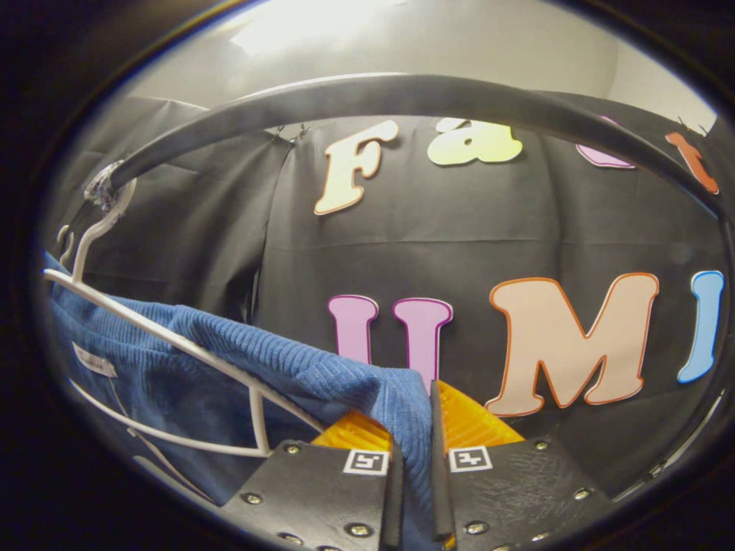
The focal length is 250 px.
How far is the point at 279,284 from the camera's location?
71.0 cm

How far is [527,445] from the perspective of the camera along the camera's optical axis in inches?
1.95

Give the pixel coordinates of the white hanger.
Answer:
(177, 340)

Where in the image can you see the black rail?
(420,92)

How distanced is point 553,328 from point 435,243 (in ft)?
0.971

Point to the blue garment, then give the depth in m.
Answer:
[282, 360], 0.111 m

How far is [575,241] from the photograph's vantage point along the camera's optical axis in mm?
324

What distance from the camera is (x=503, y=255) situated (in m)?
0.396

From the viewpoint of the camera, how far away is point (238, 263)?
28.01 inches

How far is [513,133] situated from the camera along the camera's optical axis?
427mm

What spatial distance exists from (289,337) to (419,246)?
44.9 centimetres

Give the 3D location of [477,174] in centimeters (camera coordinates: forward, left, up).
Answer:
(45.8, -23.2, 26.1)

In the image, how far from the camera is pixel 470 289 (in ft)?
1.366

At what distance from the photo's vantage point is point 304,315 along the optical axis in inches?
24.78

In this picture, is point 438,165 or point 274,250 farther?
point 274,250

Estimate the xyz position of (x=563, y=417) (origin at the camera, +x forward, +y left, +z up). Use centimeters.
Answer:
(26.3, -34.4, -30.5)

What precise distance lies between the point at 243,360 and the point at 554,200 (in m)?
0.546

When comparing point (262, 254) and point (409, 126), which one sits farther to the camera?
point (262, 254)

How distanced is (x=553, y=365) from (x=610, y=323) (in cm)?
14.1

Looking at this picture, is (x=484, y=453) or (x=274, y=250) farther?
(x=274, y=250)
